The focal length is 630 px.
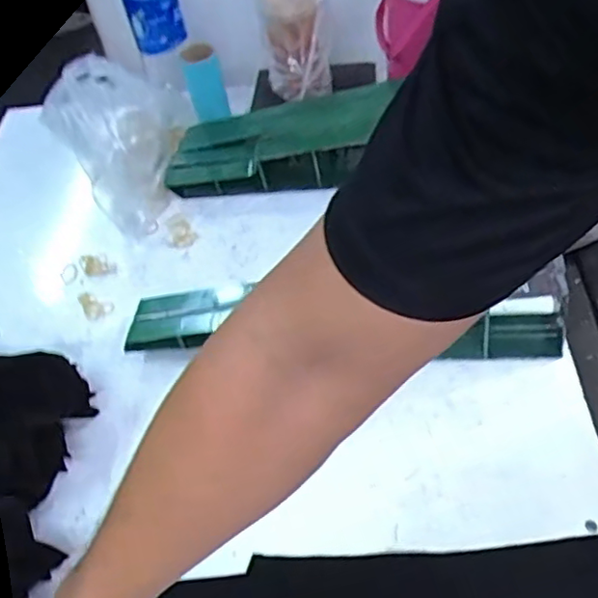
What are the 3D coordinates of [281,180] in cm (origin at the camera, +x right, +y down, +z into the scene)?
(-2.6, -17.3, 91.7)

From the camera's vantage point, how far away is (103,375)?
733 millimetres

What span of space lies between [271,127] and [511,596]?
626 mm

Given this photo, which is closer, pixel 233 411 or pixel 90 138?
pixel 233 411

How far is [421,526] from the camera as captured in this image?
22.89 inches

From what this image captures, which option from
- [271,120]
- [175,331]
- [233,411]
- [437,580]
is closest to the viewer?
[233,411]

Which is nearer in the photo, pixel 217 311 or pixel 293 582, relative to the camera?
pixel 293 582

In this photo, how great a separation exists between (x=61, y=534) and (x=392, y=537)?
318 millimetres

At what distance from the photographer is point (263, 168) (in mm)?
872

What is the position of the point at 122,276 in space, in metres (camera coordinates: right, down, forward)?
(-0.232, -0.030, 0.828)

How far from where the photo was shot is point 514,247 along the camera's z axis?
230 mm

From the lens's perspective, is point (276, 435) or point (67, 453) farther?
point (67, 453)

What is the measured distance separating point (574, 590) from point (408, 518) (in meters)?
0.148

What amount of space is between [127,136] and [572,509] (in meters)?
0.673

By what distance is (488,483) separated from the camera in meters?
0.601

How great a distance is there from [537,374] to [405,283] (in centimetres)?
46.4

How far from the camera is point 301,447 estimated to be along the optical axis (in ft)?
1.090

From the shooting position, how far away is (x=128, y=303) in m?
0.792

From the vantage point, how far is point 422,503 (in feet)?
1.951

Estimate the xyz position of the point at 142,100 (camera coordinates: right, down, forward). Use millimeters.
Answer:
(-226, -286, 904)

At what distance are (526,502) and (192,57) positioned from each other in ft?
2.408

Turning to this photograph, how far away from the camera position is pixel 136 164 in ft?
2.802

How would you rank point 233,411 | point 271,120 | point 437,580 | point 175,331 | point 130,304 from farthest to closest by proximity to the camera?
1. point 271,120
2. point 130,304
3. point 175,331
4. point 437,580
5. point 233,411
